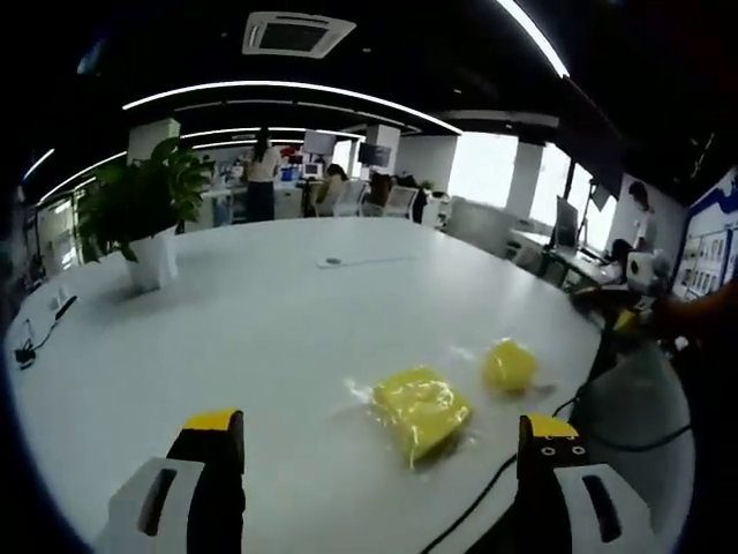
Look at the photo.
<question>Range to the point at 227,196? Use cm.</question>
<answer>The depth is 244.4 cm.</answer>
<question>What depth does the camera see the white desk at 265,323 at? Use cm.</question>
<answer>It's roughly 35.0 cm from the lens.</answer>
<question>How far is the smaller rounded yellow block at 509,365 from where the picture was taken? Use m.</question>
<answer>Roughly 0.282 m.</answer>
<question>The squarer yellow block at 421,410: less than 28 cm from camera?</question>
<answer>Yes.</answer>
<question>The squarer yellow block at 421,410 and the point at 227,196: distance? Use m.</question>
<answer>roughly 3.327 m</answer>
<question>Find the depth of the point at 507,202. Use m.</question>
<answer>Depth: 4.252 m.</answer>
